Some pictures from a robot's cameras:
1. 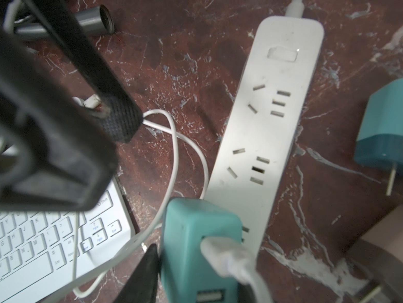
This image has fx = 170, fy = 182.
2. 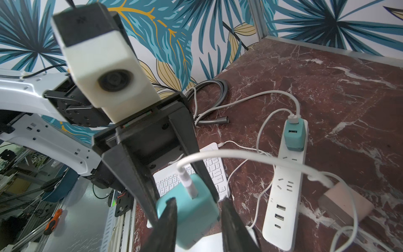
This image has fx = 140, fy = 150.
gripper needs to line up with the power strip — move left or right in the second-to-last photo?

right

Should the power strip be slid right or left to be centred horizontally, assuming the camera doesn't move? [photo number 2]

left

